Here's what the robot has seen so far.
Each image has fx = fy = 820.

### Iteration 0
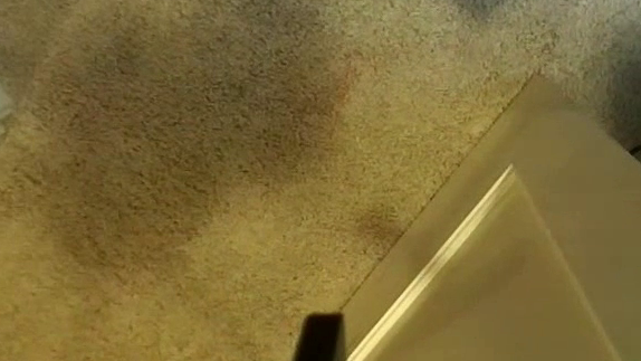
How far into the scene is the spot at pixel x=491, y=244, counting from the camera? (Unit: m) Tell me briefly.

Roughly 0.93 m.

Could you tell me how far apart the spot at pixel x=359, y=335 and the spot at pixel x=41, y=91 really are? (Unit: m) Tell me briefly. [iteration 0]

Roughly 0.59 m.


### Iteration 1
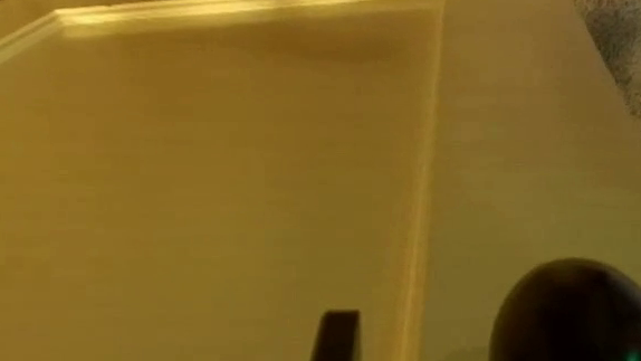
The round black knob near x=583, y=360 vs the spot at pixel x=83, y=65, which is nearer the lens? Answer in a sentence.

The round black knob near x=583, y=360 is closest.

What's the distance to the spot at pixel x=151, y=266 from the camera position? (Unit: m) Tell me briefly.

Roughly 0.37 m.

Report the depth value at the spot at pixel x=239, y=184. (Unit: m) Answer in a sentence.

That's 0.43 m.

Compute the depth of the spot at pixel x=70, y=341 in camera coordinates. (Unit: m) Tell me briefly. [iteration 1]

Around 0.32 m.

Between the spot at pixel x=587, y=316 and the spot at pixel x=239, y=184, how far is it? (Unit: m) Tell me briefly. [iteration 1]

Close to 0.30 m.

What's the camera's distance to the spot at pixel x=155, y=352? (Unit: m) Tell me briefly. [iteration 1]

0.30 m.

